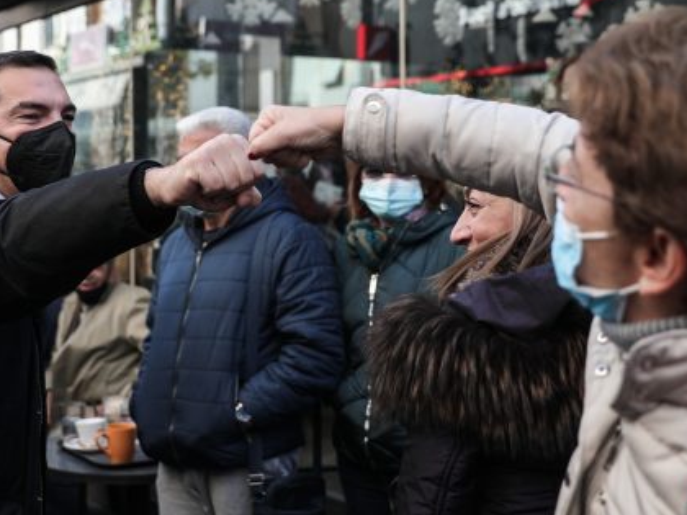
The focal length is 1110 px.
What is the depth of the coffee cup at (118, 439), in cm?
413.3
